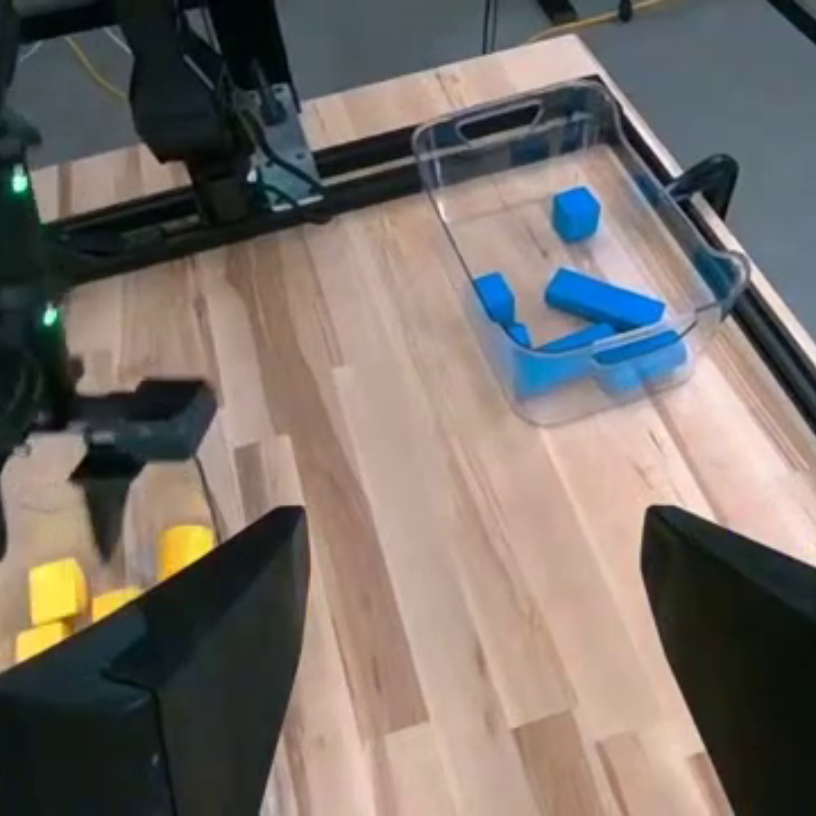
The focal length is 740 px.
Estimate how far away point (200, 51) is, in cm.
55.1
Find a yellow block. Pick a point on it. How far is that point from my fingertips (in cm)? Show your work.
Where the fingertips would meet: at (488, 536), depth ≈ 10.9 cm
Yellow block: at (55, 579), depth ≈ 48.5 cm
Ahead = object depth - fingertip depth = 48.5 - 10.9 = 37.6 cm
Right of the fingertips ≈ -25.0 cm
Down from the fingertips ≈ 9.3 cm
Total distance = sqrt(ahead^2 + right^2 + down^2) = sqrt(37.6^2 + (-25.0)^2 + 9.3^2) = 46.1 cm
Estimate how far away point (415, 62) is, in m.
2.254
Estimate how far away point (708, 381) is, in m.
0.557
